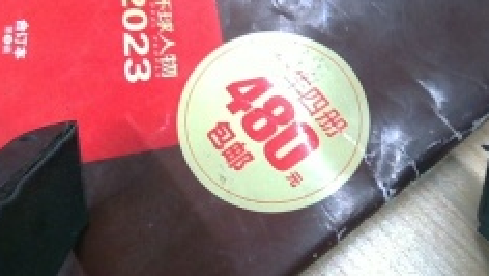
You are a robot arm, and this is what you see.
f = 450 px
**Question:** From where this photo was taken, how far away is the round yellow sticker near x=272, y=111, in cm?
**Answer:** About 10.3 cm.

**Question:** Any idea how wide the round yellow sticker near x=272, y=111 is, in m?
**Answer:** About 0.043 m.

